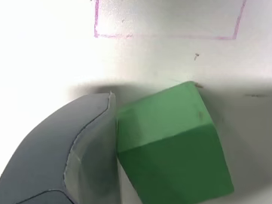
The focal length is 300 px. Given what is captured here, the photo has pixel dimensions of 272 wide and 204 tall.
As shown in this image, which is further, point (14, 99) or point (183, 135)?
point (14, 99)

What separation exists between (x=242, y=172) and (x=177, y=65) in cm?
7.9

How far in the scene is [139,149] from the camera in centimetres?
12.0

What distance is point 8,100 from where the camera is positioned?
0.147m

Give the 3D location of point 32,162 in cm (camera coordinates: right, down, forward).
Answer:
(-3.1, 1.8, 8.3)

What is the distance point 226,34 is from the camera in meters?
0.136

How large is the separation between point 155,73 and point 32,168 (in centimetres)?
8.0

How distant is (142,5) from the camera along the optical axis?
0.421 feet

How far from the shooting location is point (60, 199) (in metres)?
0.071

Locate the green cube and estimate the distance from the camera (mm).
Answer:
[175,149], 120 mm

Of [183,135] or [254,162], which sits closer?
[183,135]

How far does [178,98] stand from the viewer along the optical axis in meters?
0.134

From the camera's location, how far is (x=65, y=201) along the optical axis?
7.1 cm

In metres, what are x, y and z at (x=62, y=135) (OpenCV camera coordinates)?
(-0.024, 0.011, 0.093)

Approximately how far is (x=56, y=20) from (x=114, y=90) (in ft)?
0.139

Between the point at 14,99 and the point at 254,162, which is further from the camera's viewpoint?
the point at 254,162

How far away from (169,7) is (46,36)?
5.6 cm

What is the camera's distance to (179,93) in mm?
137
